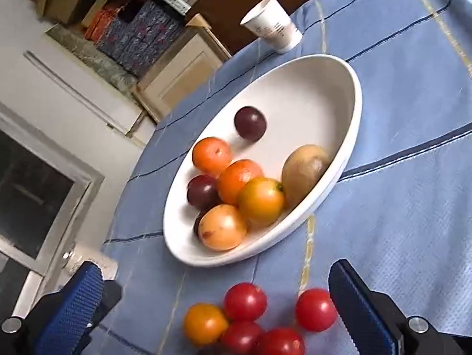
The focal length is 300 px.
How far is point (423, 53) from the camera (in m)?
0.204
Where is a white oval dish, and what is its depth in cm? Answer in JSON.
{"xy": [309, 100], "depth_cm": 30.0}
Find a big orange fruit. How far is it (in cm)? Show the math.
Pixel: (261, 197)
Edges: (254, 226), (266, 177)
Size in pixels = sqrt((266 - 254)^2 + (226 - 177)^2) = 50 px
Physical size: about 3.9 cm
Distance = focal length * physical size / size in pixels = 300 * 3.9 / 50 = 23.4 cm
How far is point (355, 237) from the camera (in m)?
0.180
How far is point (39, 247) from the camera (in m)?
1.250
